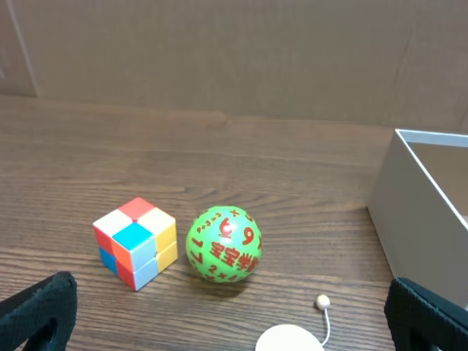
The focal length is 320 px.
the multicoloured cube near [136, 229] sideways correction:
left: 8cm
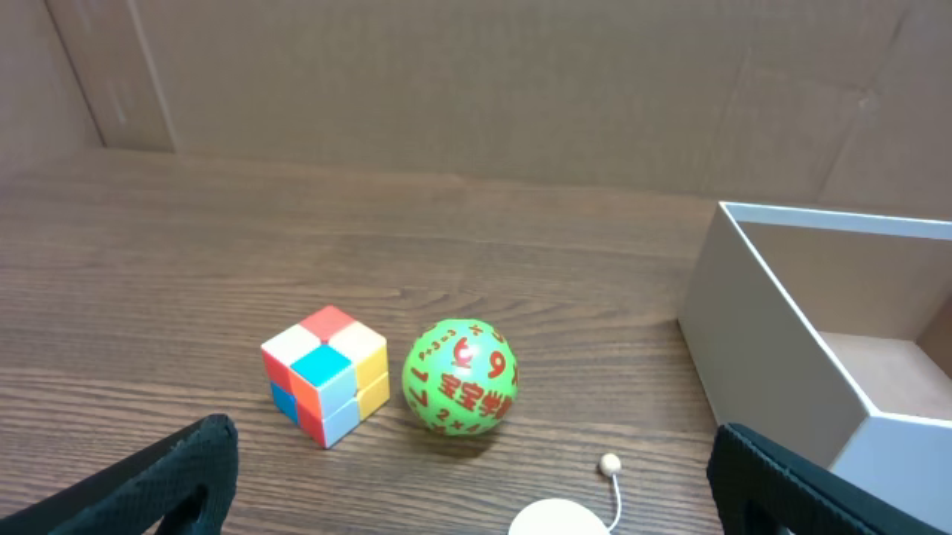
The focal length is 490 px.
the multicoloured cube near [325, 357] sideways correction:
left: 8cm
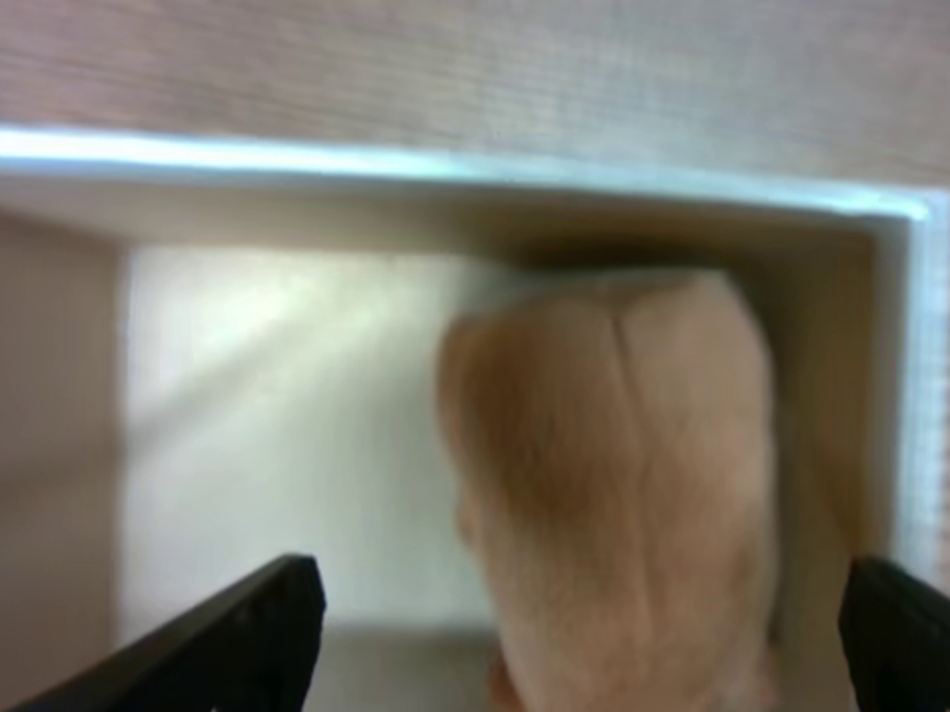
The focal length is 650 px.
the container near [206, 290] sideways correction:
left: 11cm
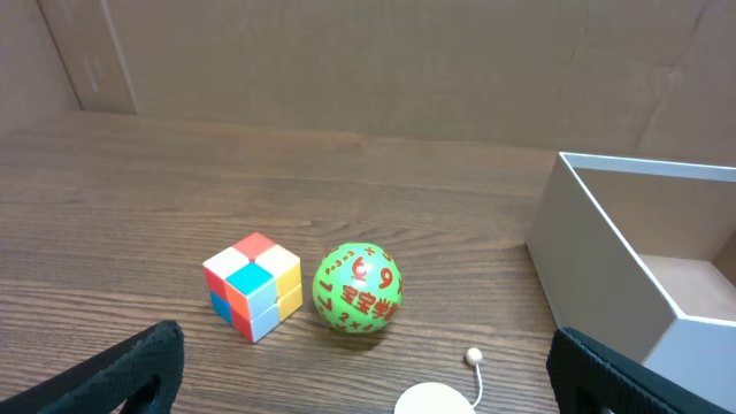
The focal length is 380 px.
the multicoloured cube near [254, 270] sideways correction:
left: 8cm
